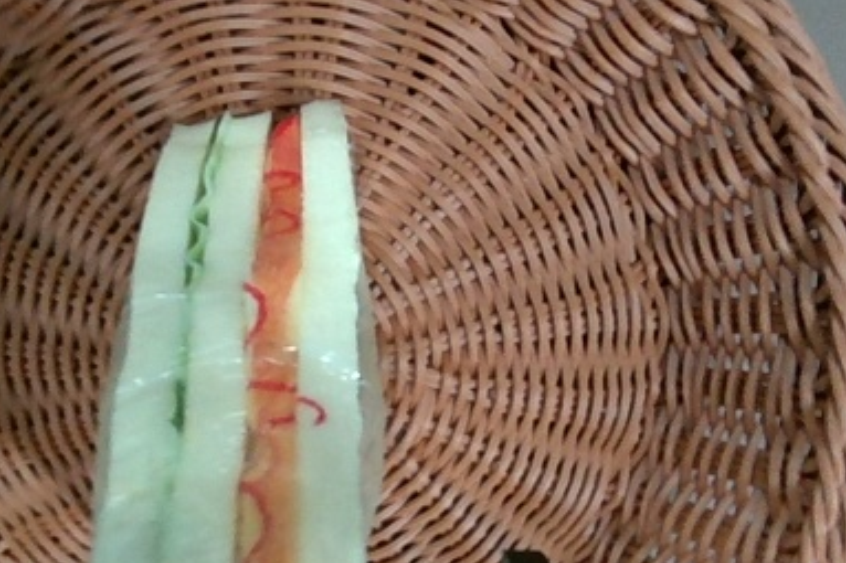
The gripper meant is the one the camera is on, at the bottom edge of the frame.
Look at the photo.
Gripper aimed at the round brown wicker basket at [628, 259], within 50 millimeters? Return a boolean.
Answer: false
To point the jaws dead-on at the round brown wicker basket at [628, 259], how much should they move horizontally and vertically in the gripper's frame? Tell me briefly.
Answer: Move 10.1 centimeters right and 4.6 centimeters up.
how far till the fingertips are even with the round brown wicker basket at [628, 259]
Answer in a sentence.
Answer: The fingertips would draw even with the round brown wicker basket at [628, 259] after a forward move of 8.7 centimeters.
